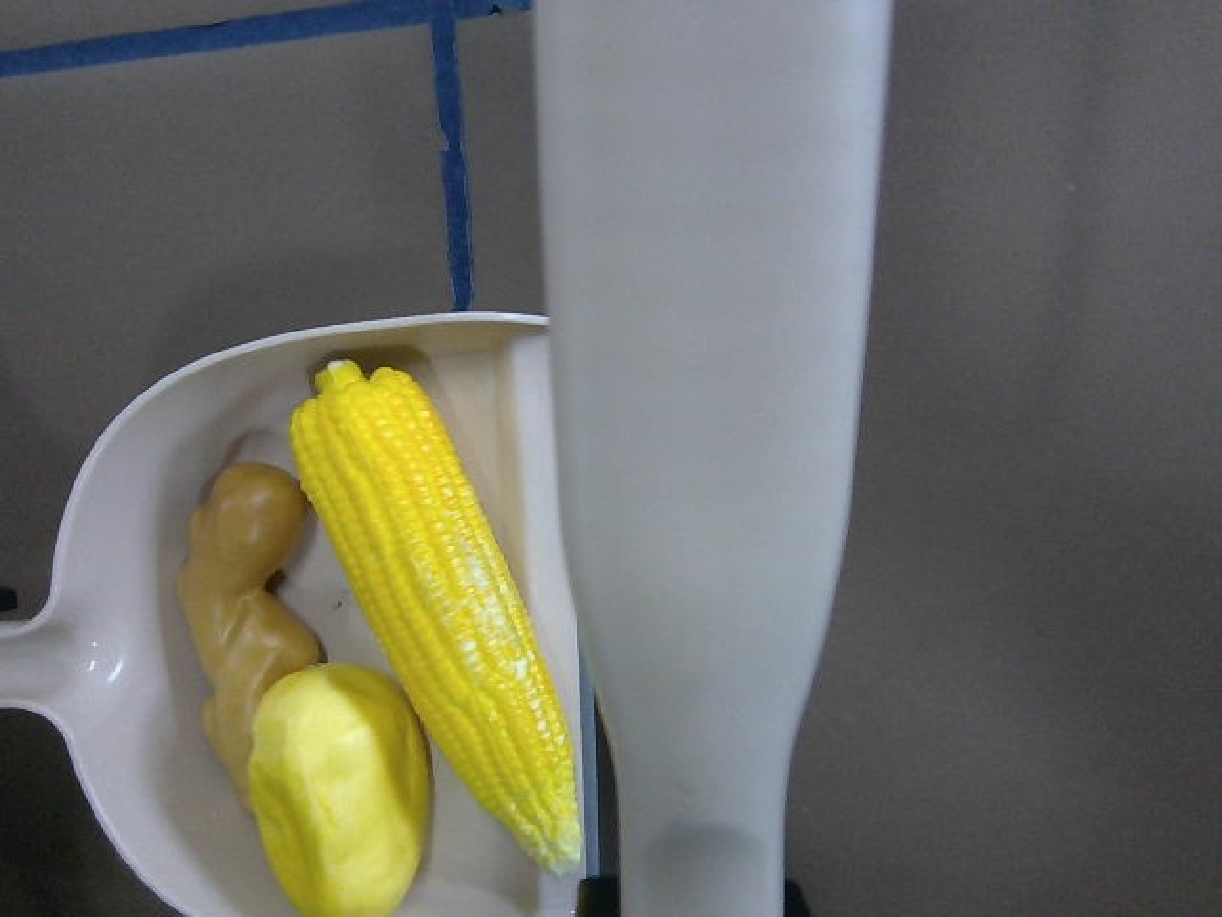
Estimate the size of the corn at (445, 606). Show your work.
True span ~ 18.5 cm
Edges: (329, 366), (572, 869)
Apparent span = sqrt((572 - 329)**2 + (869 - 366)**2) = 559 px
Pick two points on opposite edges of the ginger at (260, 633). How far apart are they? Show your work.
True span ~ 4.0 cm
Edges: (194, 640), (308, 628)
Apparent span = sqrt((308 - 194)**2 + (640 - 628)**2) = 115 px
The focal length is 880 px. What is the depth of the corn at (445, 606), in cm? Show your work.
Distance = focal length * true span / apparent span = 880 * 18.5 / 559 = 29.1 cm
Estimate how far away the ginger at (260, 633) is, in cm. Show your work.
Distance = focal length * true span / apparent span = 880 * 4.0 / 115 = 30.6 cm
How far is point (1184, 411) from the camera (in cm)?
27.0
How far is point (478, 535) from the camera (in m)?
0.290
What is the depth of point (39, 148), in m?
0.367
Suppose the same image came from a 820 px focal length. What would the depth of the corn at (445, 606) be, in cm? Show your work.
Distance = focal length * true span / apparent span = 820 * 18.5 / 559 = 27.1 cm
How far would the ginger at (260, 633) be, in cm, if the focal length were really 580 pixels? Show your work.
Distance = focal length * true span / apparent span = 580 * 4.0 / 115 = 20.2 cm
